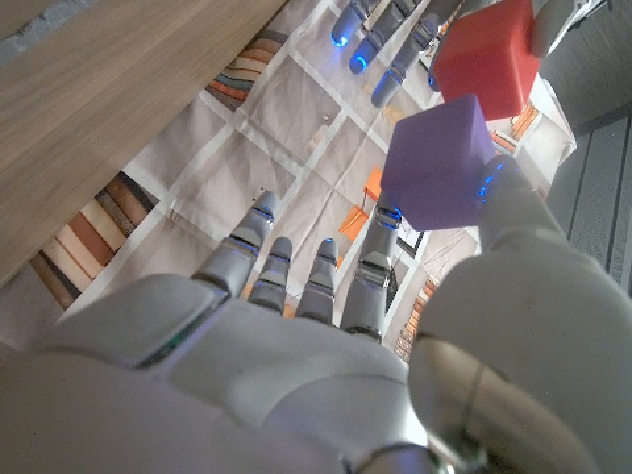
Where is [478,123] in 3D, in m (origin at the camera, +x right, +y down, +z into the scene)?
(0.067, -0.043, 0.115)

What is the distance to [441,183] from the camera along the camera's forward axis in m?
0.12

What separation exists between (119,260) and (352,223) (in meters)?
0.38

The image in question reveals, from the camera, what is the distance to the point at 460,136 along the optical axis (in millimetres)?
113

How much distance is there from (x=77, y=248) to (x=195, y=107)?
0.877 ft

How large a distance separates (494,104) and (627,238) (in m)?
1.61

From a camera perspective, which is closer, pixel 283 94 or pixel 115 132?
pixel 115 132

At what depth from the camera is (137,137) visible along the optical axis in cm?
46.1

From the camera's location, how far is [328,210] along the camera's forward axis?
57.8 centimetres

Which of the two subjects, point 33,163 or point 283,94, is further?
point 283,94

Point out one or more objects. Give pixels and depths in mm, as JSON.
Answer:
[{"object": "purple block", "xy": [443, 161], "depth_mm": 114}, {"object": "red block", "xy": [486, 55], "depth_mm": 139}]

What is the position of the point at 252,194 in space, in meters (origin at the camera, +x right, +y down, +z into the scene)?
(-0.110, -0.070, 0.548)

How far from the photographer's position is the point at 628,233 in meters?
1.14

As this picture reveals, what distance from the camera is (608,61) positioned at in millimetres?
1392

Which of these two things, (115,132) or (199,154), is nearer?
(115,132)

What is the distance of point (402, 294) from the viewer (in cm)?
60.6

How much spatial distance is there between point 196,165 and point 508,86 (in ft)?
1.58

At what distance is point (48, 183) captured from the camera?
1.188 feet
